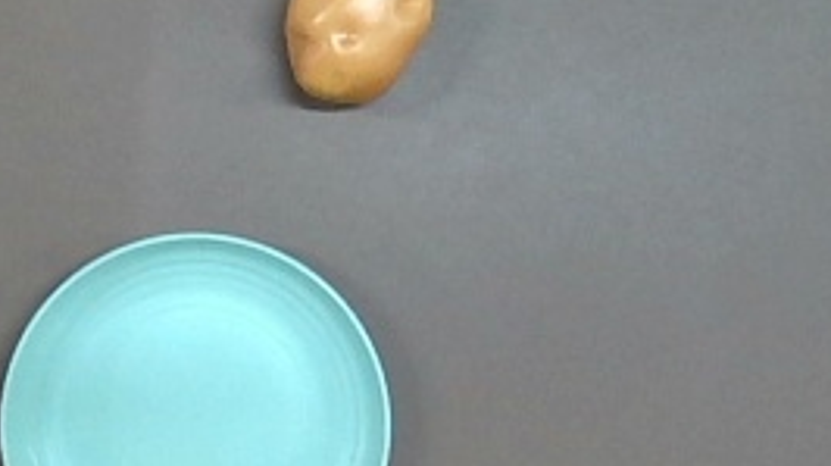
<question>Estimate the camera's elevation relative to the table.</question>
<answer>It's 62.7 cm up.</answer>
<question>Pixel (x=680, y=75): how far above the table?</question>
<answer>It's 0.0 cm up.</answer>
